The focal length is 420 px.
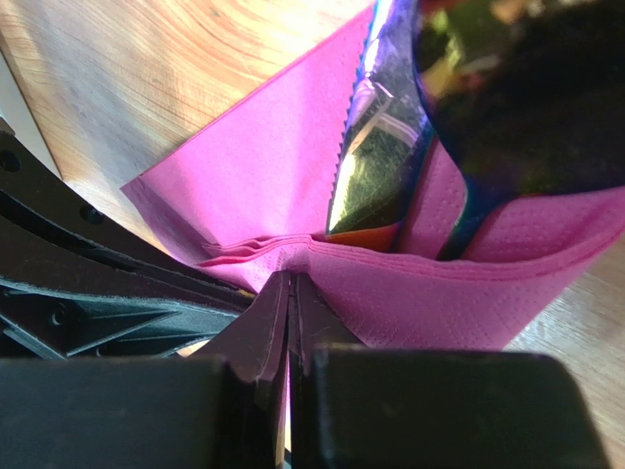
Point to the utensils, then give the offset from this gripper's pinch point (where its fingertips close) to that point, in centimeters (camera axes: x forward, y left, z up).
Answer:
(375, 147), offset (-5.9, -2.3, 3.5)

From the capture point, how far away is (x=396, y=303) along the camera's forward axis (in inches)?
4.39

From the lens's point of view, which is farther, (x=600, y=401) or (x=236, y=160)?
(x=236, y=160)

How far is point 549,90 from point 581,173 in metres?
0.01

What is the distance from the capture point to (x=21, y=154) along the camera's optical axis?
0.460ft

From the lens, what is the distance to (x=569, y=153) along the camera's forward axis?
6.8cm

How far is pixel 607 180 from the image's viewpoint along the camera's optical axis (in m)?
0.07

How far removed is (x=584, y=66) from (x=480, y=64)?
14 mm

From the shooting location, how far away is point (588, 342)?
0.301 ft

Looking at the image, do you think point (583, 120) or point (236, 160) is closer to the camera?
point (583, 120)

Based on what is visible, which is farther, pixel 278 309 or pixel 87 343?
pixel 87 343

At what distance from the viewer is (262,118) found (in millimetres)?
111

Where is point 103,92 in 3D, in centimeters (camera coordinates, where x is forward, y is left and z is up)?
(16.0, 8.3, 5.6)

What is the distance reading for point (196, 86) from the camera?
0.397ft

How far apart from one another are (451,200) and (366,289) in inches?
1.52

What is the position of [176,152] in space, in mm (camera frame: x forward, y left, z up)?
(149, 49, 30)

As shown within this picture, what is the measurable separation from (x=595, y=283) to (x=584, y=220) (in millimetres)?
16

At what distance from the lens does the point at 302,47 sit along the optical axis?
0.295 feet
